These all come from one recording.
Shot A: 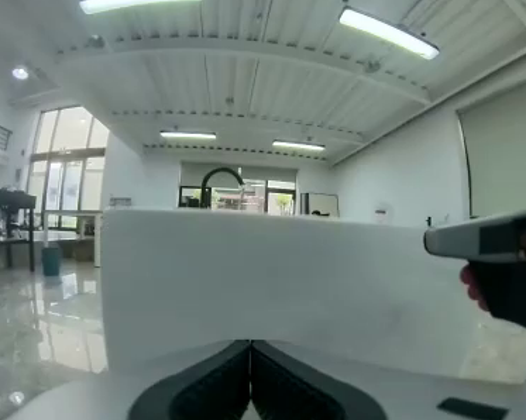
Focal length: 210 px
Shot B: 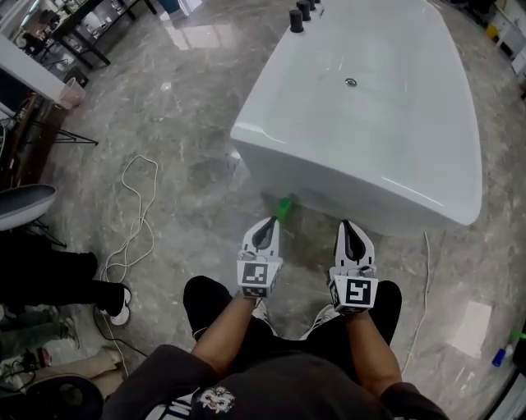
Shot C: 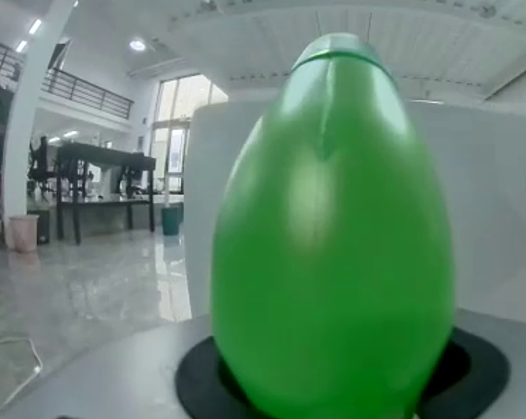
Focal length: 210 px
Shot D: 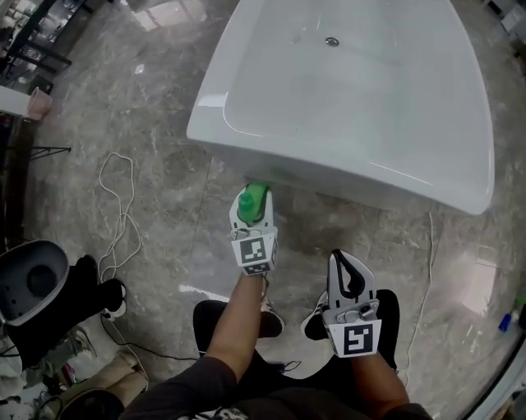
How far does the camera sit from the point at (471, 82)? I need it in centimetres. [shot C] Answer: The point at (471, 82) is at a depth of 248 centimeters.
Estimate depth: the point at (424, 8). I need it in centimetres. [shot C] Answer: The picture puts the point at (424, 8) at a depth of 139 centimeters.
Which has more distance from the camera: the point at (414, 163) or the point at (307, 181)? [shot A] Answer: Given the point at (307, 181) and the point at (414, 163), the farther one from the lens is the point at (307, 181).
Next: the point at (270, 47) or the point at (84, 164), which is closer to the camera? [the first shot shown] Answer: In the comparison between the point at (270, 47) and the point at (84, 164), the closer to the camera is the point at (270, 47).
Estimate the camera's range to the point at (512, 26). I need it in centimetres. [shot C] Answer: The camera sees the point at (512, 26) at a depth of 87 centimeters.
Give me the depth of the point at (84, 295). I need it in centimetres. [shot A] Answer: The distance from the camera to the point at (84, 295) is 137 centimeters.
